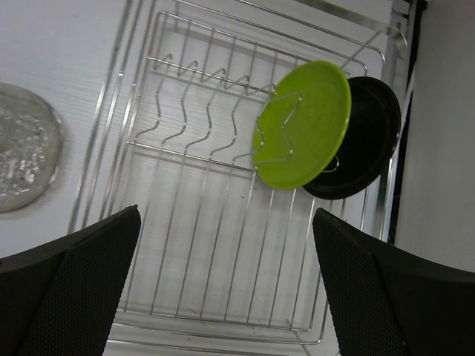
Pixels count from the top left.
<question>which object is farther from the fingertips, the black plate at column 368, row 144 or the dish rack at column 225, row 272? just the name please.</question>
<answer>dish rack</answer>
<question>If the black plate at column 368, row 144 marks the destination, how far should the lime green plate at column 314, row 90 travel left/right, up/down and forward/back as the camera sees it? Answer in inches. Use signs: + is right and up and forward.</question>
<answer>(+2.1, -2.4, -0.6)</answer>
